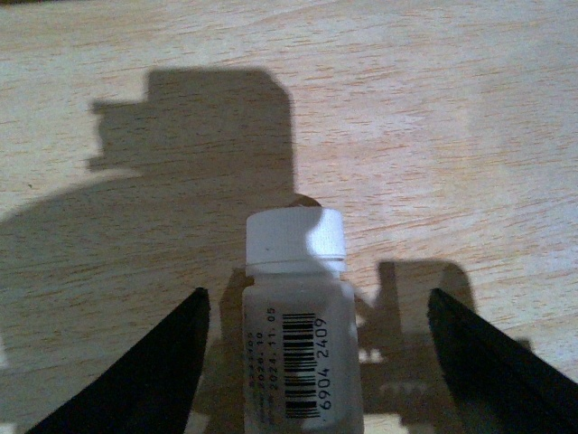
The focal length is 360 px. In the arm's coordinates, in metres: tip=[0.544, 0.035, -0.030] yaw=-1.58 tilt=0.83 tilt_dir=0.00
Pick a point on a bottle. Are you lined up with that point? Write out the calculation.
Bottle: at (298, 353)
Spot straight below the gripper: (317, 302)
Offset right in the picture ≈ -0.005 m
Offset up in the picture ≈ -0.013 m
Picture right, in the arm's axes = (cos(yaw), sin(yaw)) = (cos(-1.58), sin(-1.58)) = (-0.009, -1.000)
Picture up, in the arm's axes = (-sin(yaw), cos(yaw)) = (1.000, -0.009)
Move = offset right × picture right + offset up × picture up = -0.005 × (-0.009, -1.000) + (-0.013) × (1.000, -0.009) = (-0.013, 0.005) m
New position = tip + move = (0.544, 0.035) + (-0.013, 0.005) = (0.531, 0.040) m
Distance to move = √((-0.013)² + 0.005²) = 0.014 m
Lined up (within 0.02 m)? 0.014 < 0.02, so yes
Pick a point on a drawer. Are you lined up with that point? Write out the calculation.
Drawer: at (406, 118)
Spot straight below the gripper: (317, 302)
Offset right in the picture ≈ 0.032 m
Offset up in the picture ≈ 0.063 m
Picture right, in the arm's axes = (cos(yaw), sin(yaw)) = (cos(-1.58), sin(-1.58)) = (-0.009, -1.000)
Picture up, in the arm's axes = (-sin(yaw), cos(yaw)) = (1.000, -0.009)
Move = offset right × picture right + offset up × picture up = 0.032 × (-0.009, -1.000) + 0.063 × (1.000, -0.009) = (0.063, -0.033) m
New position = tip + move = (0.544, 0.035) + (0.063, -0.033) = (0.607, 0.002) m
Distance to move = √(0.063² + (-0.033)²) = 0.071 m
Lined up (within 0.02 m)? 0.071 ≥ 0.02, so no
